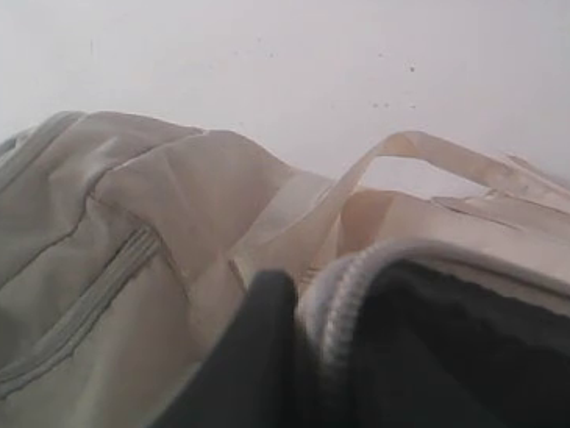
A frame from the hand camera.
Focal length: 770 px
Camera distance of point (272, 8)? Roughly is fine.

73 cm

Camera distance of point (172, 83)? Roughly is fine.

69 cm

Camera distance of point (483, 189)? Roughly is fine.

53 cm

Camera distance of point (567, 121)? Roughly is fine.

55 cm

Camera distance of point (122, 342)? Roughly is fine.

43 cm

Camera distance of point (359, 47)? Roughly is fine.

66 cm

